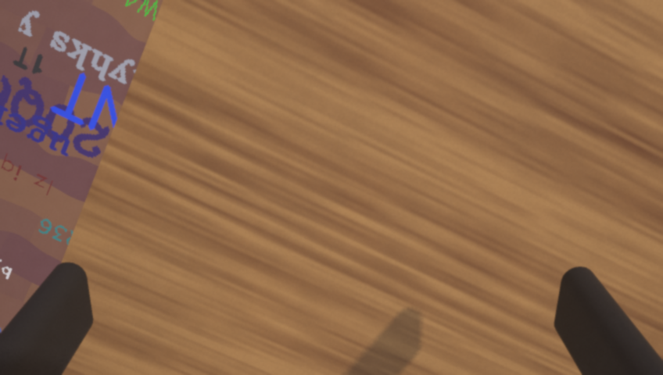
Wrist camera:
1. Shift needed to aim at point (616,39), excluding any forward motion?
(A) 3 inches left, then 2 inches up
(B) 3 inches right, then 2 inches down
(C) 3 inches left, then 2 inches down
(D) 3 inches right, then 2 inches up
D
2. From where the fingers are now, what move reaches point (4,162)? Give all three directions.
(A) 4 inches left, then 1 inch up, then 2 inches forward
(B) 4 inches right, then 1 inch up, then 2 inches forward
A
3. To grab point (239,0), do I steer left or right?
(A) left
(B) right
A
4. I need the approach-axis distance from the fingertips to point (239,0).
(A) 2 inches
(B) 4 inches
A
5. find the forward offset of point (616,39) from the fingertips along the gripper's pointing direction
(A) 8 inches
(B) 4 inches
(C) 16 inches
(D) 2 inches
D
